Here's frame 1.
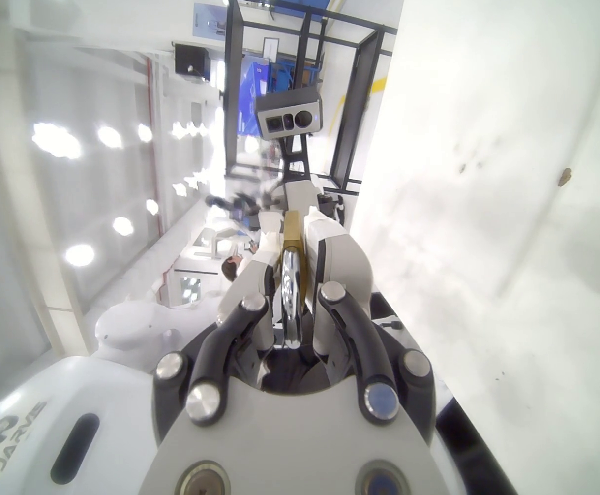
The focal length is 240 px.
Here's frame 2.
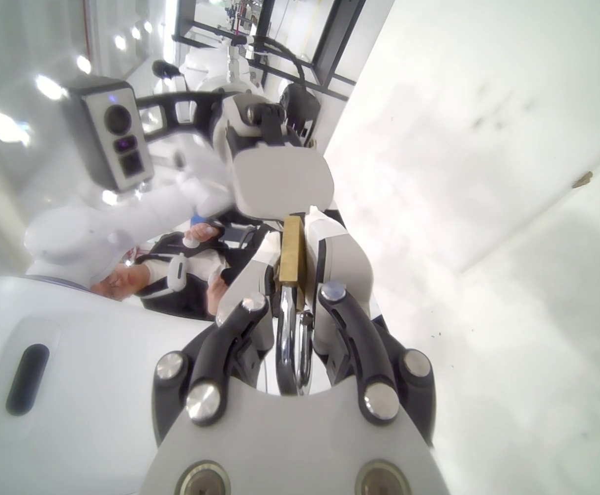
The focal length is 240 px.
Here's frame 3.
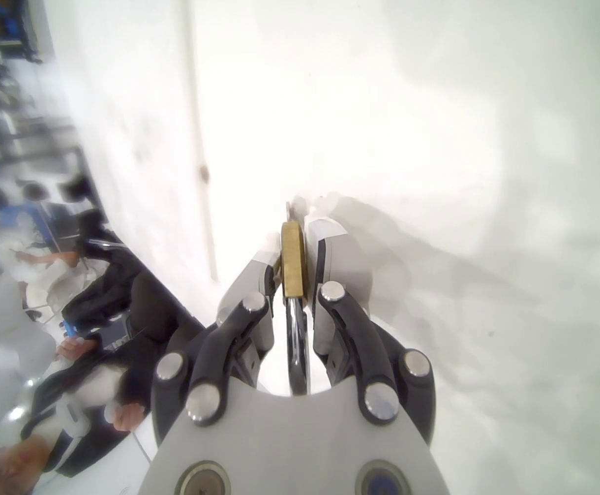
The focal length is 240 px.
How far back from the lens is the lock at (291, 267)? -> 3.7 inches
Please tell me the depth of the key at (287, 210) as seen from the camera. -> 5.2 inches
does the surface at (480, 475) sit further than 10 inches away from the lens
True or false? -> False
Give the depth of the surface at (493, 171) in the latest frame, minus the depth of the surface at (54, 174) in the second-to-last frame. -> -131.8 inches
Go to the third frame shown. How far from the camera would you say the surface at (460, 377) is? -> 4.3 inches
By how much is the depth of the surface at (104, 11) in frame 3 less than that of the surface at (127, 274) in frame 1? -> 173.5 inches
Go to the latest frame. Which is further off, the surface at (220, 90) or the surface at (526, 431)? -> The surface at (220, 90)
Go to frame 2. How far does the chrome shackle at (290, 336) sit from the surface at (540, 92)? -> 10.8 inches
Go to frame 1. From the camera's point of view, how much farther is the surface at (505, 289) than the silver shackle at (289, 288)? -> 4.4 inches
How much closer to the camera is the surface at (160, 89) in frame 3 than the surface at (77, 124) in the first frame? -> 127.6 inches
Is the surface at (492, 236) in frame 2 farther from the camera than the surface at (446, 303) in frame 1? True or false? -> False
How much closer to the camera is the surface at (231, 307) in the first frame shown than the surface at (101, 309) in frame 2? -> 8.1 inches
